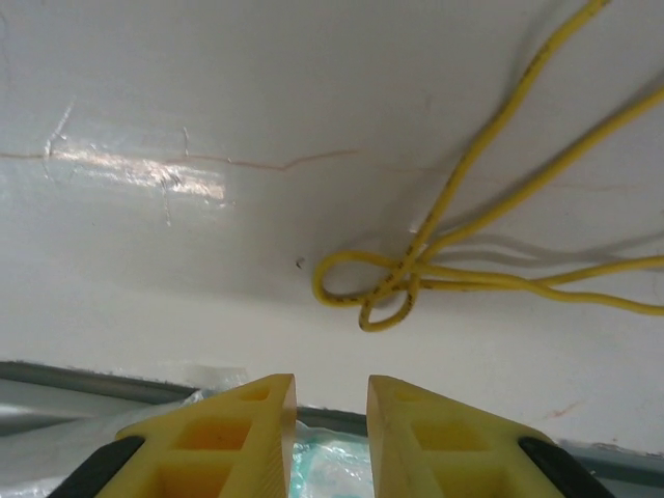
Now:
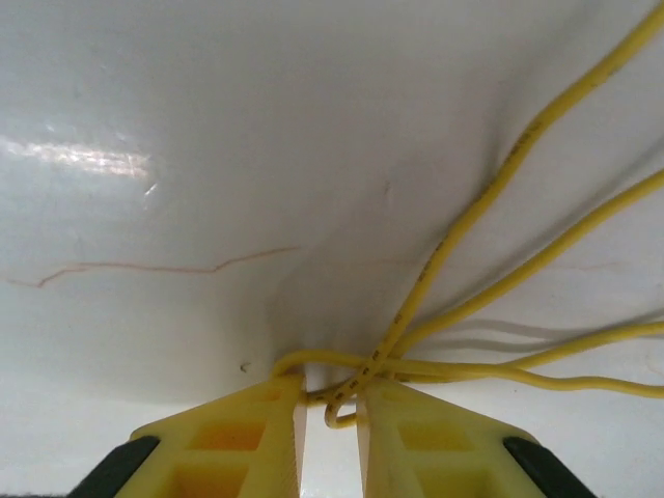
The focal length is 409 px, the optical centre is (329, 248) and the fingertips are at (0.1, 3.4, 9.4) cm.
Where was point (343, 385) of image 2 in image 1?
[370, 290]
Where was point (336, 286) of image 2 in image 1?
[379, 190]
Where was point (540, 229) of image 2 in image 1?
[549, 148]
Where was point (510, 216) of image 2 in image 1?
[524, 134]
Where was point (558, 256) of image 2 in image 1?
[559, 173]
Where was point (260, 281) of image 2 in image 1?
[320, 181]
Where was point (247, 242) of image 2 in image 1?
[313, 144]
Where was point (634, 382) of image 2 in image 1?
[636, 301]
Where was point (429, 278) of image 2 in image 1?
[453, 184]
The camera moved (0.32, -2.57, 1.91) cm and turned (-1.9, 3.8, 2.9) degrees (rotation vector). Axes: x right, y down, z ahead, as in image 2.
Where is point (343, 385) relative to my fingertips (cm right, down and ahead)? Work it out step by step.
Match in image 1: (370, 290)
Lens distortion: small
Without the rotation = (370, 290) rotated by (1.9, -3.8, -2.9) degrees = (344, 275)
Disparity in y = 275 − 385 = -110 px
Pixels from centre = 275 − 248 = 27 px
Depth = (focal length × move down − pixels from centre × move ahead) ÷ disparity = (409 × (-2.57) − 27 × 1.91) ÷ (-110) = (-1051.13 − 51.57) ÷ (-110) = -1102.7 ÷ (-110) = 10.0 cm
Right of the camera = (x − centre x) × depth ÷ focal length = (343 − 329) × 10.0 ÷ 409 = 0.3 cm
Down from the camera = (y − centre y) × depth ÷ focal length = (385 − 248) × 10.0 ÷ 409 = 3.3 cm
Offset = (right, down, depth) − fingertips = (0.3, 3.3, 10.0) − (0.1, 3.4, 9.4) = (0.2, -0.1, 0.6) cm
Between the fingers? maybe
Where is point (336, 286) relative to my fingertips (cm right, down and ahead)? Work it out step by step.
Match in image 1: (379, 190)
Lens distortion: small
Without the rotation = (379, 190) rotated by (1.9, -3.8, -2.9) degrees = (349, 175)
Disparity in y = 175 − 286 = -111 px
Pixels from centre = 175 − 248 = -73 px
Depth = (focal length × move down − pixels from centre × move ahead) ÷ disparity = (409 × (-2.57) − (-73) × 1.91) ÷ (-111) = (-1051.13 − (-139.43)) ÷ (-111) = -911.7 ÷ (-111) = 8.2 cm
Right of the camera = (x − centre x) × depth ÷ focal length = (336 − 329) × 8.2 ÷ 409 = 0.1 cm
Down from the camera = (y − centre y) × depth ÷ focal length = (286 − 248) × 8.2 ÷ 409 = 0.8 cm
Offset = (right, down, depth) − fingertips = (0.1, 0.8, 8.2) − (0.1, 3.4, 9.4) = (0.0, -2.6, -1.2) cm
Between the fingers? no
